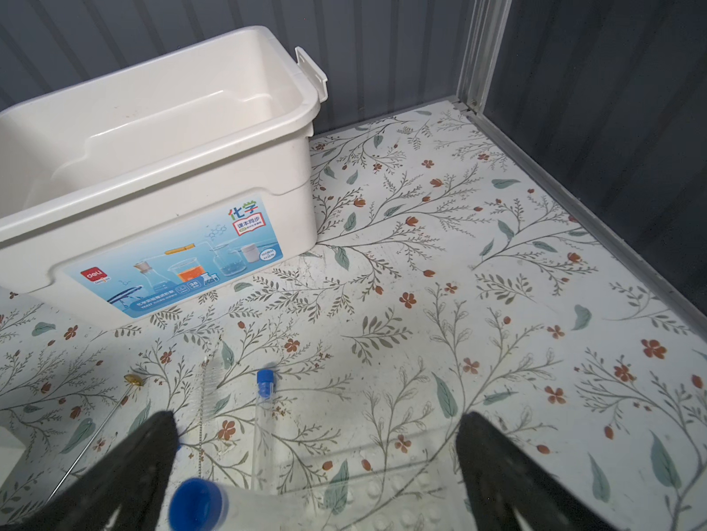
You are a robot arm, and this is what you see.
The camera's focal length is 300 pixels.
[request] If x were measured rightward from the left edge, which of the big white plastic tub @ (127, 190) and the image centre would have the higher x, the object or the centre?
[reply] the centre
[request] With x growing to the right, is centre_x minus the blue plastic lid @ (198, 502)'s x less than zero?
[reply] no
